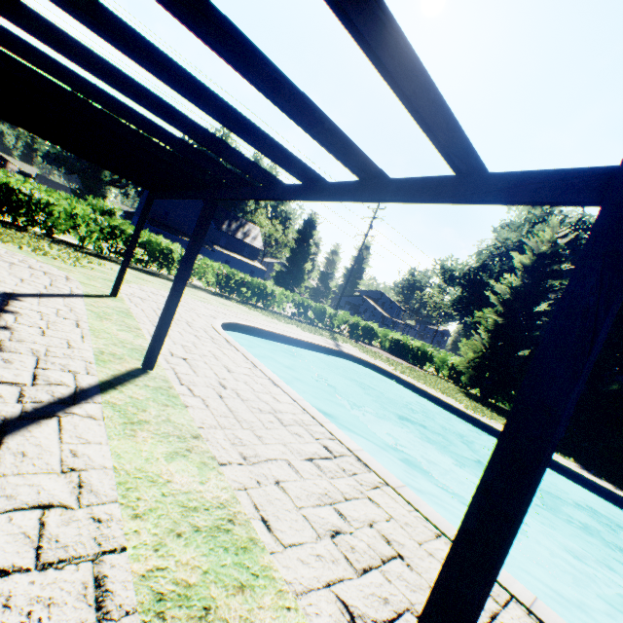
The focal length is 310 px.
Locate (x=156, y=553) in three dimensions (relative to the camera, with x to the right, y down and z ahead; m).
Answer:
(-1.07, 1.67, 2.16)

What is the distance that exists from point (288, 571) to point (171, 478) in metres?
1.30

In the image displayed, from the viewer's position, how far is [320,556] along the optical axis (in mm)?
2689

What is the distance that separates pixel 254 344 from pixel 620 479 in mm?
15087

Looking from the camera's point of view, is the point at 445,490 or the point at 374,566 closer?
the point at 374,566

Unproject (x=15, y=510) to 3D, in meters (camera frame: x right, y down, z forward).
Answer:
(-1.96, 1.31, 2.05)

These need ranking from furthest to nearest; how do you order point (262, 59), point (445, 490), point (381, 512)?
point (445, 490) → point (381, 512) → point (262, 59)

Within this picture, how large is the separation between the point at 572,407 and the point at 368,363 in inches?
620

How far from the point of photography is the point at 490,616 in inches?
110

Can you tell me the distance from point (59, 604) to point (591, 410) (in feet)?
69.9

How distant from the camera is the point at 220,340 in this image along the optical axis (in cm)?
857

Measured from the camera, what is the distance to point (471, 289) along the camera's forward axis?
119 ft

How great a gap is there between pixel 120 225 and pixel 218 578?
56.1 feet

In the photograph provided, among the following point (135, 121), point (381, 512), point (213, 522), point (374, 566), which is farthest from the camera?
point (381, 512)

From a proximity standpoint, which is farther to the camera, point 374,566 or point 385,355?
point 385,355

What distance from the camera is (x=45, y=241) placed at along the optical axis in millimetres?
12500

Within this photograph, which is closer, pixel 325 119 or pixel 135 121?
pixel 325 119

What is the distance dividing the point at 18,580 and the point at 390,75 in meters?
3.17

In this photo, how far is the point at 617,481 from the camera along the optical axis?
11.1 meters

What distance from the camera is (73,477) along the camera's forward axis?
2.48 metres

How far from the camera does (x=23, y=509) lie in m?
2.08

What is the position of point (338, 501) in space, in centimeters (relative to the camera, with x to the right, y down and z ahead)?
(30, 217, 355)

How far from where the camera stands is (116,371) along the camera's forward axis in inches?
176
